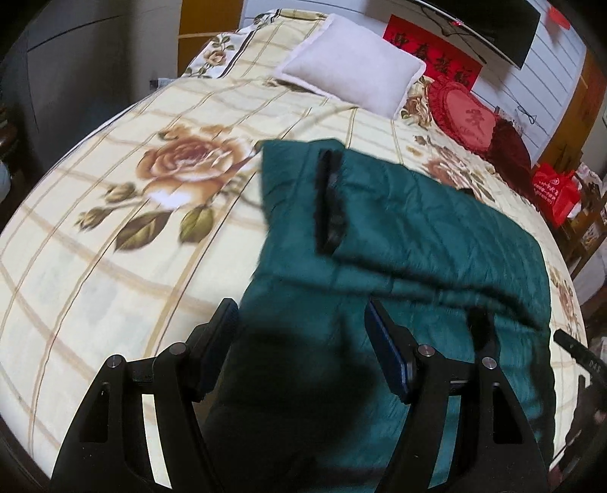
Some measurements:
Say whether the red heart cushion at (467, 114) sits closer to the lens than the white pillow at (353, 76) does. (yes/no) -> no
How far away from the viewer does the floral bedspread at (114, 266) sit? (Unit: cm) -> 16.9 centimetres
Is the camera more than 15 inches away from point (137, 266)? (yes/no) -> no
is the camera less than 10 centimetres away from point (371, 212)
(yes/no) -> no
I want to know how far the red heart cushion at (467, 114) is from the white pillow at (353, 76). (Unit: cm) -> 62.9 centimetres
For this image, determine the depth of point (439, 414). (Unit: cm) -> 4.4 centimetres
